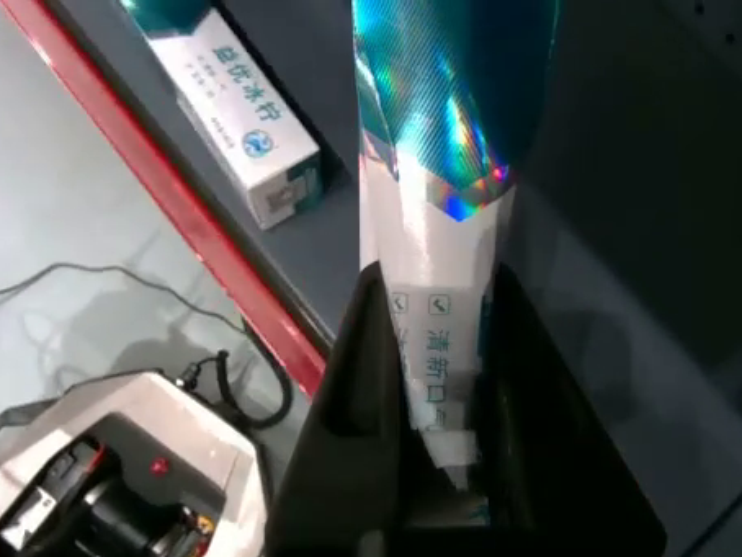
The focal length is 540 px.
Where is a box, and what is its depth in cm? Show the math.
Pixel: (254, 133)
Edges: (191, 118), (262, 72)
Size in the image = √((262 − 191)² + (118 − 72)²) = 85 px
True size ≈ 4.0 cm
Depth = focal length × true size ÷ size in the image = 540 × 4.0 ÷ 85 = 25.4 cm
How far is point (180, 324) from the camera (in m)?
1.228
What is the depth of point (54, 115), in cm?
130.7
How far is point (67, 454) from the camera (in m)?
0.950
